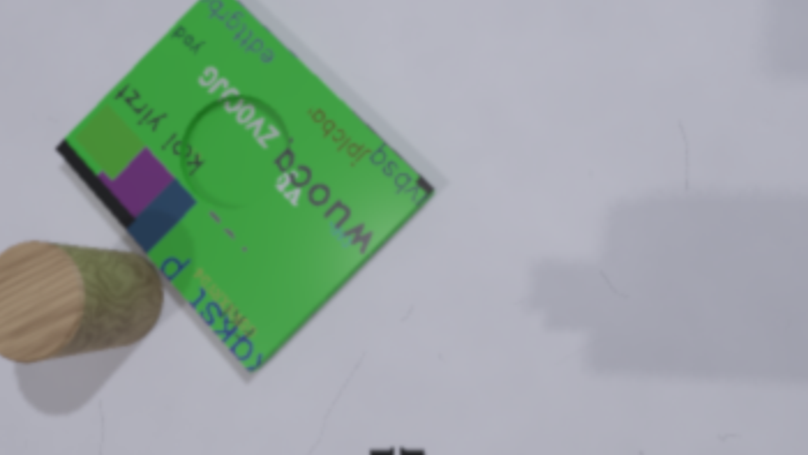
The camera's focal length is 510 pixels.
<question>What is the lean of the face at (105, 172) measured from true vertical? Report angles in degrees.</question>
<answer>90 deg</answer>
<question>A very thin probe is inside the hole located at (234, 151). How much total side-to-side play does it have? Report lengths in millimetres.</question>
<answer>52 mm</answer>
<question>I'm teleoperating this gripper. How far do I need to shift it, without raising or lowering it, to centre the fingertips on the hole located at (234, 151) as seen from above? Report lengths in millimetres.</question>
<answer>134 mm</answer>
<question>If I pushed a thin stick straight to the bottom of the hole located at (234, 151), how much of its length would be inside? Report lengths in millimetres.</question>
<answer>5 mm</answer>
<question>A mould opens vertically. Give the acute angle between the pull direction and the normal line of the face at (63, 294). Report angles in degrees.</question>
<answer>0 deg</answer>
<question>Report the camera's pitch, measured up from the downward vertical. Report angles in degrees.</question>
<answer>8 deg</answer>
